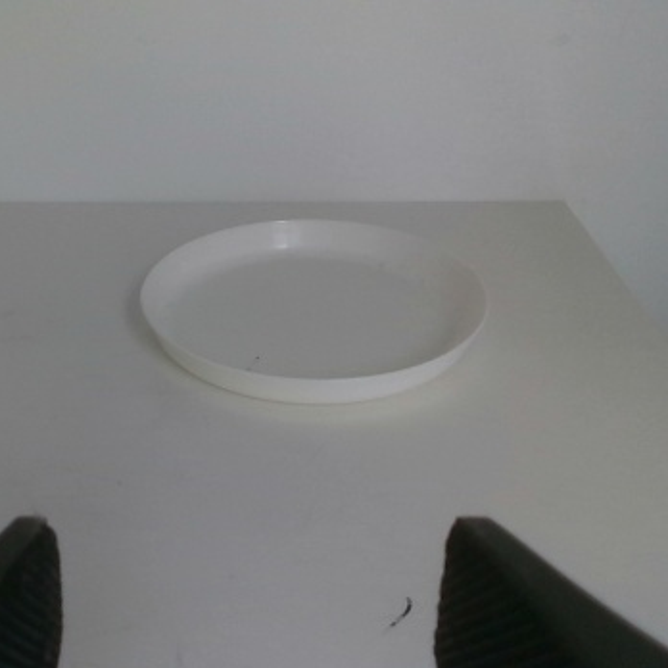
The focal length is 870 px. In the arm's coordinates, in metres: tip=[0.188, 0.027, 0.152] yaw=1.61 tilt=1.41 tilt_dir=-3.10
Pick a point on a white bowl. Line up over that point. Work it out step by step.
White bowl: at (313, 304)
Where the gripper would land: below the picture
Error right in the picture: about 0.049 m
Error up in the picture: about 0.351 m
Picture right, in the arm's axes = (cos(yaw), sin(yaw)) = (cos(1.61), sin(1.61)) = (-0.039, 0.999)
Picture up, in the arm's axes = (-sin(yaw), cos(yaw)) = (-0.999, -0.039)
Move = error right * picture right + error up * picture up = 0.049 * (-0.039, 0.999) + 0.351 * (-0.999, -0.039) = (-0.353, 0.035) m
Goal = tip + move = (0.188, 0.027) + (-0.353, 0.035) = (-0.165, 0.062) m
Length of the move = sqrt((-0.353)^2 + 0.035^2) = 0.355 m
Lined up before the move (within 0.02 m)? 0.355 >= 0.02, so no
